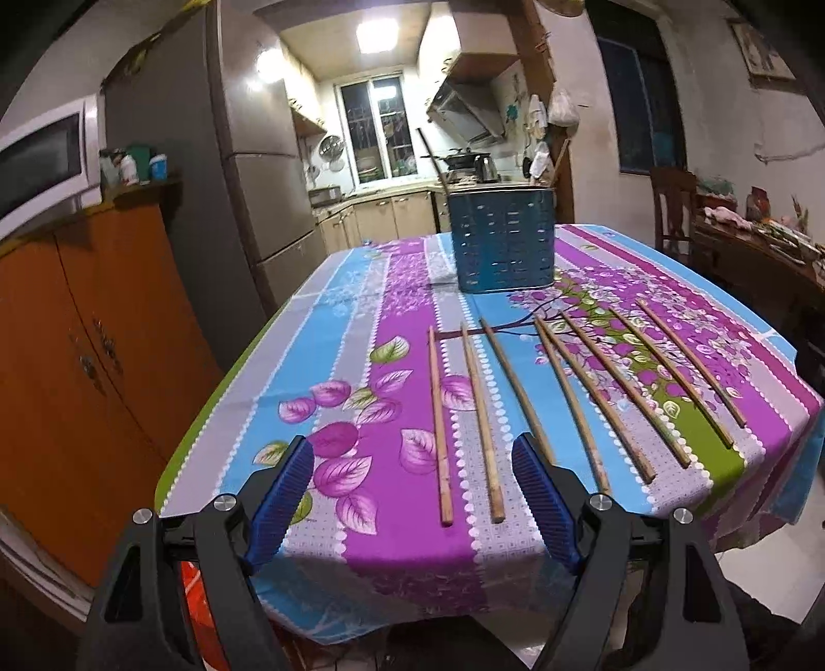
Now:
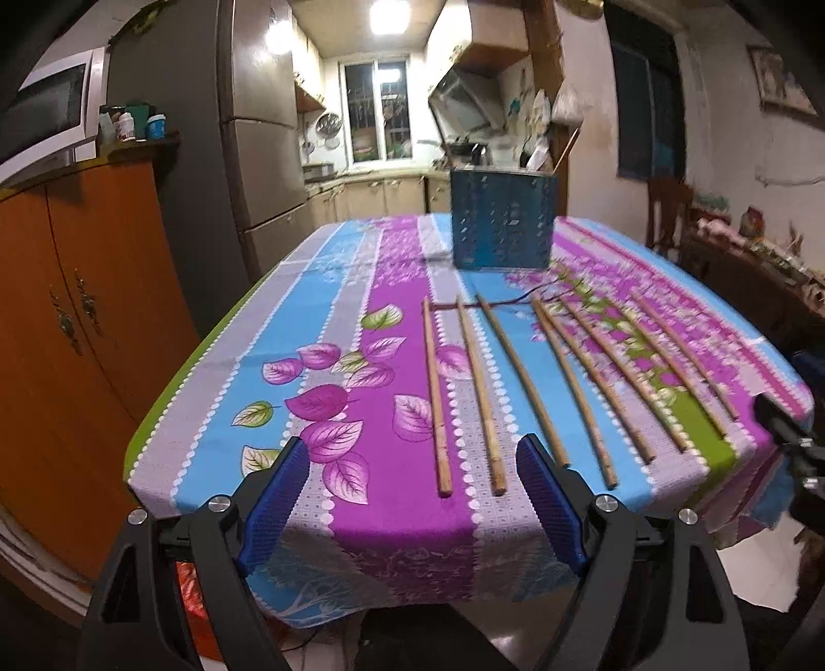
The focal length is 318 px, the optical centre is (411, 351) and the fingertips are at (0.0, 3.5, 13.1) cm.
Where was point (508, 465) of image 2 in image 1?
[507, 493]
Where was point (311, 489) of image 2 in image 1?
[326, 521]
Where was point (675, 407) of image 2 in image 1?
[679, 420]
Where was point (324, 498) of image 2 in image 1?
[337, 530]
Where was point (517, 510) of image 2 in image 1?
[514, 536]
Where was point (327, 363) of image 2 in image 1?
[338, 400]
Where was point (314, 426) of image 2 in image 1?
[328, 463]
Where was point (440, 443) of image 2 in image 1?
[443, 475]
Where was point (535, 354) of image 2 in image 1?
[537, 378]
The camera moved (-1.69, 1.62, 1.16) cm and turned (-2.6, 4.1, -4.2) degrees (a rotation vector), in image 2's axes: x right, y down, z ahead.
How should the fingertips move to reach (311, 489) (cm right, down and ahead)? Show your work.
Match in image 1: (326, 521)
Lens distortion: too large to triangulate
Estimated depth ≈ 16.9 cm
Right of the camera ≈ -5.9 cm
Down from the camera ≈ 8.1 cm
From the fingertips = (right, down, depth) - fingertips = (-5.9, 8.1, 16.9) - (0.0, 3.5, 13.1) = (-5.9, 4.6, 3.8) cm
Between the fingers? no
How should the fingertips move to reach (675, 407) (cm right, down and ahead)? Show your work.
Match in image 1: (679, 420)
Lens distortion: too large to triangulate
Estimated depth ≈ 18.9 cm
Right of the camera ≈ 21.5 cm
Down from the camera ≈ 4.5 cm
From the fingertips = (right, down, depth) - fingertips = (21.5, 4.5, 18.9) - (0.0, 3.5, 13.1) = (21.5, 1.0, 5.8) cm
Between the fingers? no
